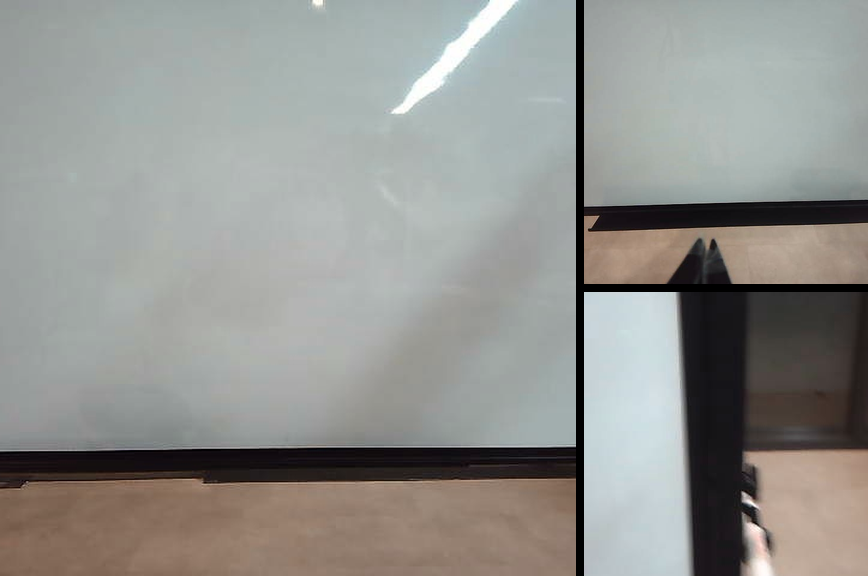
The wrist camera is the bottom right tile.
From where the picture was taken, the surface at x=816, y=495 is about 188.1 centimetres away.
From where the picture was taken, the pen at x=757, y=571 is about 30.8 centimetres away.
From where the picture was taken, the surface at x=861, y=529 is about 170.9 centimetres away.
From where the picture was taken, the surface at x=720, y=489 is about 29.9 centimetres away.
